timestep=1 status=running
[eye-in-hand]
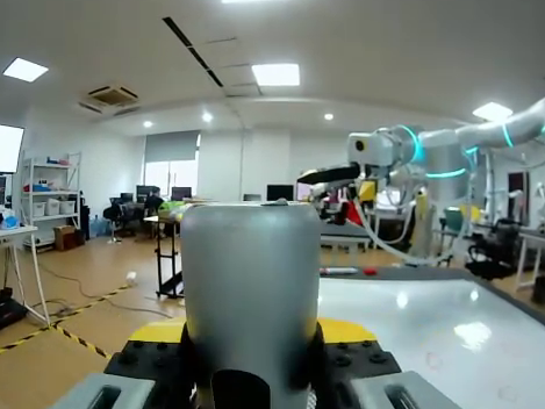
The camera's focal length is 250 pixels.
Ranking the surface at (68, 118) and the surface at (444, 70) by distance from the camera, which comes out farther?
the surface at (68, 118)
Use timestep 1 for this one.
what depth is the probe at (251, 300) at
around 0.2 feet
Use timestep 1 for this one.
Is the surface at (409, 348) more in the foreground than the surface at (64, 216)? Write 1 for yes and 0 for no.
1
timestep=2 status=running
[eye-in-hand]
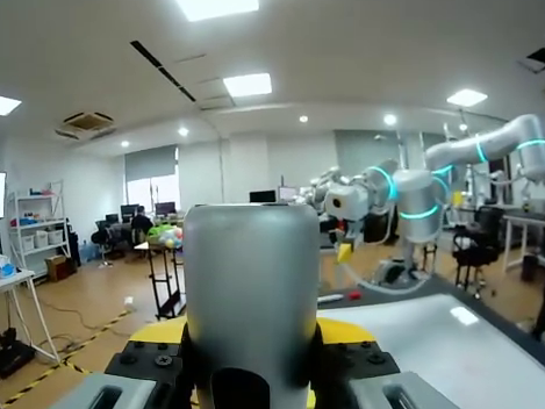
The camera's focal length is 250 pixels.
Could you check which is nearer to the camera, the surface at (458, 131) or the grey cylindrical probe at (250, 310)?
the grey cylindrical probe at (250, 310)
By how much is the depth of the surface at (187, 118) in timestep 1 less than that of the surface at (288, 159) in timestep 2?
2.4 feet
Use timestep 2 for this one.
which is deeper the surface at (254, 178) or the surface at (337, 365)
the surface at (254, 178)
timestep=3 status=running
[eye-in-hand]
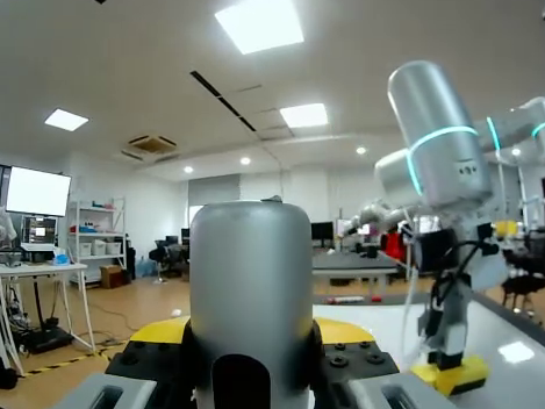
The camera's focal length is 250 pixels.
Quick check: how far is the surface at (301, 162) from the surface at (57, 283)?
around 15.8 feet
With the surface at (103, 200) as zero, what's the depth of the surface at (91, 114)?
around -5.2 feet
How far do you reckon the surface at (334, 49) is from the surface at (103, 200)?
around 15.7 feet
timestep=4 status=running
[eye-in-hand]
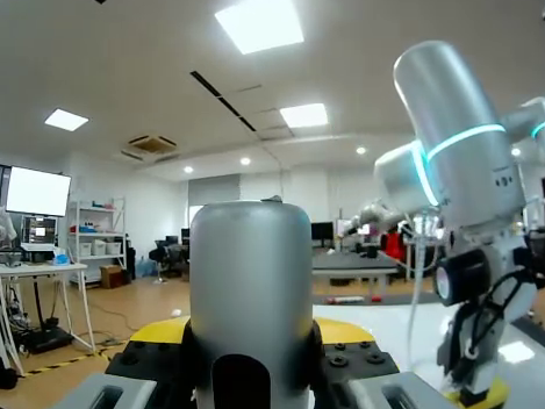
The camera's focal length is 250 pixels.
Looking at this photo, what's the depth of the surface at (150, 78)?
around 7.2 feet
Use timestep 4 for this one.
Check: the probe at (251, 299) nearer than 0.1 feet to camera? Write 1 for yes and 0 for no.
0
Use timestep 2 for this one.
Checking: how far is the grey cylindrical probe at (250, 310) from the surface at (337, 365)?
around 0.1 feet
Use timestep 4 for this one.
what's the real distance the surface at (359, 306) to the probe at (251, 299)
around 2.3 feet
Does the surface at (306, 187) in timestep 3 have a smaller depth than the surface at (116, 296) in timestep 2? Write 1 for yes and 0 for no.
0
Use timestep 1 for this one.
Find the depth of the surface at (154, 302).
around 6.3 feet
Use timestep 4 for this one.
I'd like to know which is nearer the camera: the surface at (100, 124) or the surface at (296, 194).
the surface at (100, 124)
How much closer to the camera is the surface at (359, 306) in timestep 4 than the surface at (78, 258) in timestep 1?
6.7 feet
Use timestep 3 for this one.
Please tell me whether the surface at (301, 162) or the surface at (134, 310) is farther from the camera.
the surface at (301, 162)
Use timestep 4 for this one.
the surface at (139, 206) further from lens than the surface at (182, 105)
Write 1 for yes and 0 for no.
1
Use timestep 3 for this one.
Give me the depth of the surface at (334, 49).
around 6.5 feet
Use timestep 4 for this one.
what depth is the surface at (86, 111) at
around 8.1 feet
